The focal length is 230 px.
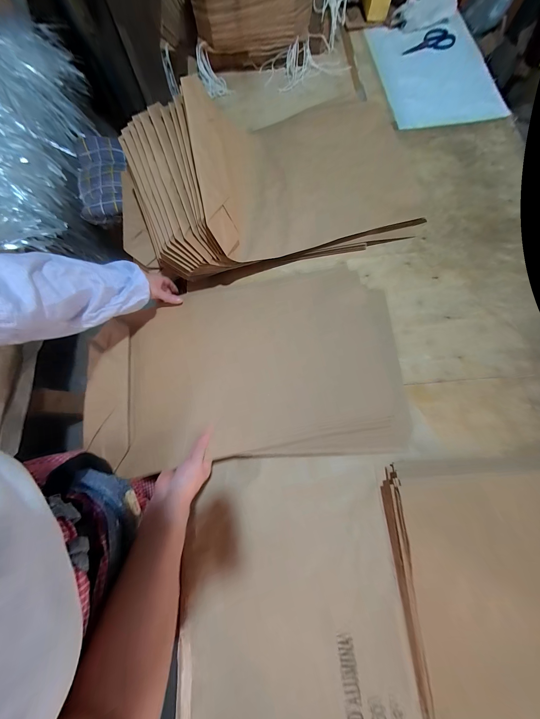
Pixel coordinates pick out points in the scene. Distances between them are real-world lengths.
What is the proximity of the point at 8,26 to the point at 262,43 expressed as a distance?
131.7 centimetres

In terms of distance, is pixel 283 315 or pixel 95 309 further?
pixel 283 315

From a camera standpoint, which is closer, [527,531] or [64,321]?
[64,321]

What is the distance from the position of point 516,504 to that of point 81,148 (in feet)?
6.46

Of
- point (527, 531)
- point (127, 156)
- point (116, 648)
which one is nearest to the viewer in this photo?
point (116, 648)

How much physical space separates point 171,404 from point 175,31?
121.6 centimetres

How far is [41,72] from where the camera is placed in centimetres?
108.3

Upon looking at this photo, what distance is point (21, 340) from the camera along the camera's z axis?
31.1 centimetres

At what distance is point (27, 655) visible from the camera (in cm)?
13.5

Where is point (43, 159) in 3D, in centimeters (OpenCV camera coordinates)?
(-96.1, -85.3, 98.1)

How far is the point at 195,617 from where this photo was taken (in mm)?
439

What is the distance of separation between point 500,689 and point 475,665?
4.9cm

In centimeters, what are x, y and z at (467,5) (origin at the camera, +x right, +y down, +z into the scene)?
(92.9, -167.0, 108.8)

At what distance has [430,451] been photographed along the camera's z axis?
486mm

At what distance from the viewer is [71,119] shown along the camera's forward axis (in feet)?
3.83

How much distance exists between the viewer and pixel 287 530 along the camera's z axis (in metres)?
0.49

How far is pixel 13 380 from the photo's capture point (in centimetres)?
79.7

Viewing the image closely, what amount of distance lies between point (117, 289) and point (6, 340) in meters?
0.19

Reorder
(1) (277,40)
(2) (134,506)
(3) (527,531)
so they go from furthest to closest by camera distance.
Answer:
1. (1) (277,40)
2. (3) (527,531)
3. (2) (134,506)

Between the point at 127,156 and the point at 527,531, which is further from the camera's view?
the point at 127,156

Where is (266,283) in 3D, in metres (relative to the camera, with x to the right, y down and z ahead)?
(-0.007, -0.187, 0.571)

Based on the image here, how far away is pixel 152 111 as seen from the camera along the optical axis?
0.48 m

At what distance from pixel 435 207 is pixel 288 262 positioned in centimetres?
44.6
